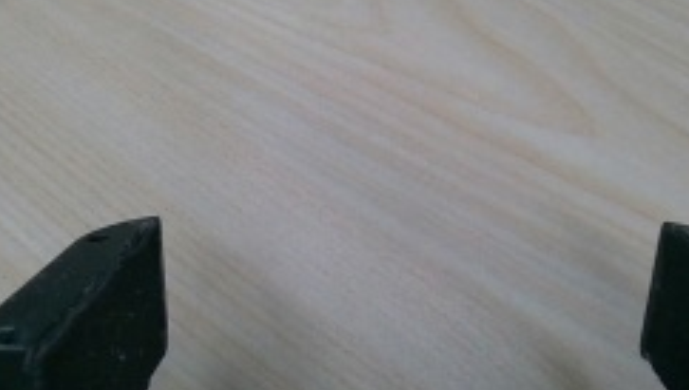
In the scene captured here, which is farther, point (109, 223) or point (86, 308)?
point (109, 223)

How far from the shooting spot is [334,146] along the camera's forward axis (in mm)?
139

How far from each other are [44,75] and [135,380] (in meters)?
0.097

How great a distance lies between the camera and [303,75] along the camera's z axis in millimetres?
150

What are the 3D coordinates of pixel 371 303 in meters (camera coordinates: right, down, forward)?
(0.005, 0.021, 0.120)

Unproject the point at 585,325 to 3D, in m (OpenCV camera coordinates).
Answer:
(0.046, 0.025, 0.118)

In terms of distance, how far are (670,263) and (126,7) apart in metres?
0.140

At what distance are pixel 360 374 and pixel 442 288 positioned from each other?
0.024 metres

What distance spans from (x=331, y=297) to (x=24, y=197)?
0.068 meters

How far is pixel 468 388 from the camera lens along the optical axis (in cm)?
11.2

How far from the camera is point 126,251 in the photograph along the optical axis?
0.078 metres

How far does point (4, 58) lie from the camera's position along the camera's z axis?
0.494ft

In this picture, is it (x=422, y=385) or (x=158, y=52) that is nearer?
(x=422, y=385)

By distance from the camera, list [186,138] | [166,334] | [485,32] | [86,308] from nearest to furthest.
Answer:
[86,308], [166,334], [186,138], [485,32]

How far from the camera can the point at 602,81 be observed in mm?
152

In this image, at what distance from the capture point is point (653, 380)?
0.371 ft

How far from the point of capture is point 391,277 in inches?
4.84

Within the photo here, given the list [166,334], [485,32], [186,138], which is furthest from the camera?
[485,32]

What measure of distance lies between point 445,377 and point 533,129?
63mm

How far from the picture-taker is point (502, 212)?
5.17 inches

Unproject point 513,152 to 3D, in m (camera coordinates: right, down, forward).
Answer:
(0.038, -0.010, 0.140)

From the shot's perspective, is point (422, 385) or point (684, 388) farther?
point (422, 385)
